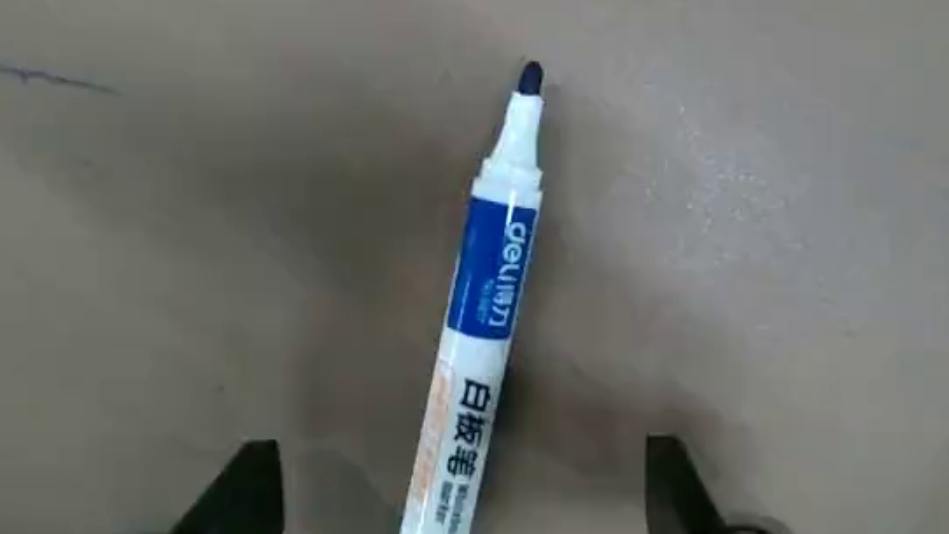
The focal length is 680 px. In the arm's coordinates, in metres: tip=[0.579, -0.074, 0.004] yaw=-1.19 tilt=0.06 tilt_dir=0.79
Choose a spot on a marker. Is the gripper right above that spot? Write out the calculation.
Marker: at (478, 349)
Where the gripper would land: (469, 448)
Error right in the image ≈ 0.004 m
Error up in the image ≈ 0.026 m
Image right, in the arm's axes = (cos(yaw), sin(yaw)) = (cos(-1.19), sin(-1.19)) = (0.372, -0.928)
Image up, in the arm's axes = (-sin(yaw), cos(yaw)) = (0.928, 0.372)
Move = error right × image right + error up × image up = 0.004 × (0.372, -0.928) + 0.026 × (0.928, 0.372) = (0.026, 0.006) m
New position = tip + move = (0.579, -0.074) + (0.026, 0.006) = (0.605, -0.068) m
Distance to move = √(0.026² + 0.006²) = 0.027 m
Lined up (within 0.02 m)? 0.027 ≥ 0.02, so no
